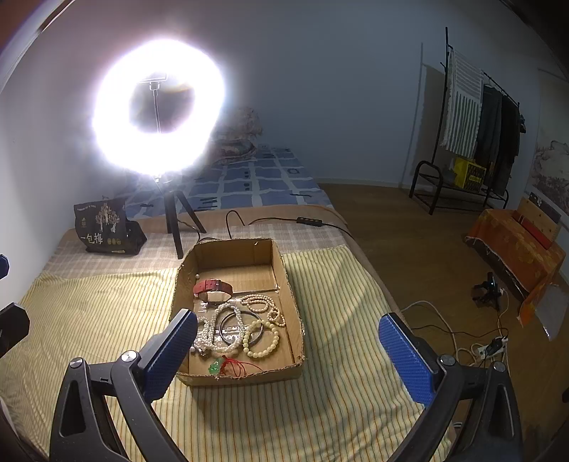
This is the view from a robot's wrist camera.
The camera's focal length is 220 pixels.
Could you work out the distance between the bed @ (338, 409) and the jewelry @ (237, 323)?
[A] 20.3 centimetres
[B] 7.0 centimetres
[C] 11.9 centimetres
A

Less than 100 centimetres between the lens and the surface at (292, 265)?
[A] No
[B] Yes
B

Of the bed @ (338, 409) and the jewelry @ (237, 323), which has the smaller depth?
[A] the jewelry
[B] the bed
B

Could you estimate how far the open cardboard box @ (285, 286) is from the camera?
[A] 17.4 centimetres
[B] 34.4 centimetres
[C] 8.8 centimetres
B

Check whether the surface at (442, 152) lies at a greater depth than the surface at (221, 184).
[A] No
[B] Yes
B

